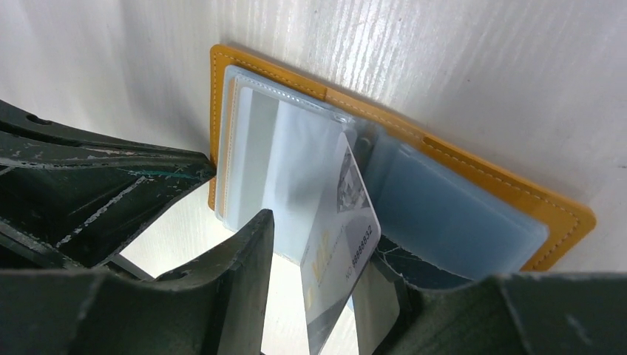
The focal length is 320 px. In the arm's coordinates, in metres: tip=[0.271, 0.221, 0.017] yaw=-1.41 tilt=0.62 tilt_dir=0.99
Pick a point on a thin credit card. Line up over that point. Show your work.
Thin credit card: at (344, 234)
Going straight down, the gripper lands at: (312, 210)
Error right in the image ≈ 0.028 m
Error up in the image ≈ 0.015 m (measured in the arm's xy plane; from this camera angle, the point appears below the landing spot)
Image right, in the arm's axes = (cos(yaw), sin(yaw)) = (cos(-1.41), sin(-1.41)) = (0.160, -0.987)
Image up, in the arm's axes = (-sin(yaw), cos(yaw)) = (0.987, 0.160)
Move = error right · image right + error up · image up = 0.028 · (0.160, -0.987) + 0.015 · (0.987, 0.160) = (0.019, -0.025) m
Goal = tip + move = (0.271, 0.221) + (0.019, -0.025) = (0.290, 0.196) m
Distance to move = √(0.019² + (-0.025)²) = 0.031 m
Already lined up (within 0.02 m)? 0.031 ≥ 0.02, so no
